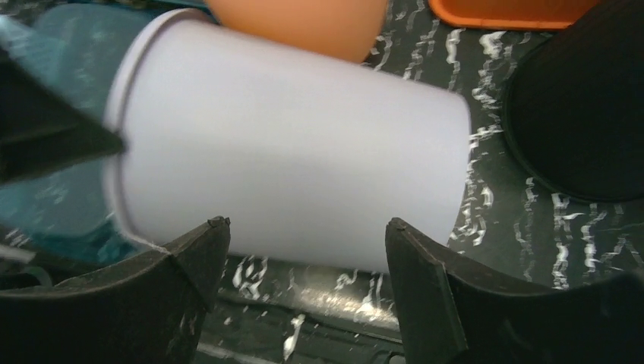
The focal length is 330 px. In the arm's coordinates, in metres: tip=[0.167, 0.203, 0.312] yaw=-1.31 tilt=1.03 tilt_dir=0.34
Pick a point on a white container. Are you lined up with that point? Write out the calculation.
White container: pixel (304, 152)
Spot straight below the gripper: (330, 228)
Offset right in the image ≈ -0.016 m
Offset up in the image ≈ 0.056 m
Image right, in the arm's axes = (cos(yaw), sin(yaw)) = (cos(-1.31), sin(-1.31)) = (0.258, -0.966)
Image up, in the arm's axes = (-sin(yaw), cos(yaw)) = (0.966, 0.258)
Move = offset right × image right + offset up × image up = -0.016 × (0.258, -0.966) + 0.056 × (0.966, 0.258) = (0.050, 0.030) m
New position = tip + move = (0.167, 0.203) + (0.050, 0.030) = (0.217, 0.233) m
Distance to move = √(0.050² + 0.030²) = 0.058 m
Lined up (within 0.02 m)? 0.058 ≥ 0.02, so no
